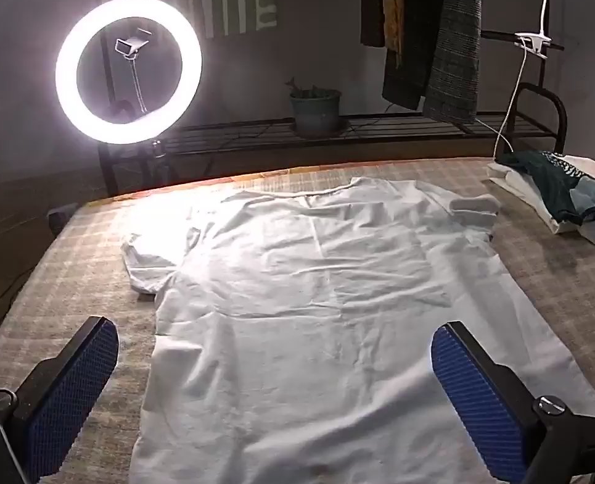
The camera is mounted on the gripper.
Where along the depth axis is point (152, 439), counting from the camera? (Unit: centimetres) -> ~27.1 centimetres
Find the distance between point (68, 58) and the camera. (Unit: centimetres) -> ~42.6 centimetres
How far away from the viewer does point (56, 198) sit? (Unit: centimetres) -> ~128.1 centimetres
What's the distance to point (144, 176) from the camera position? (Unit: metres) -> ~1.103 metres
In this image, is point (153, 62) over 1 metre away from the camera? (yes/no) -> no
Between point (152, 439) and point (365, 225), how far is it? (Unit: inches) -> ~14.4 inches
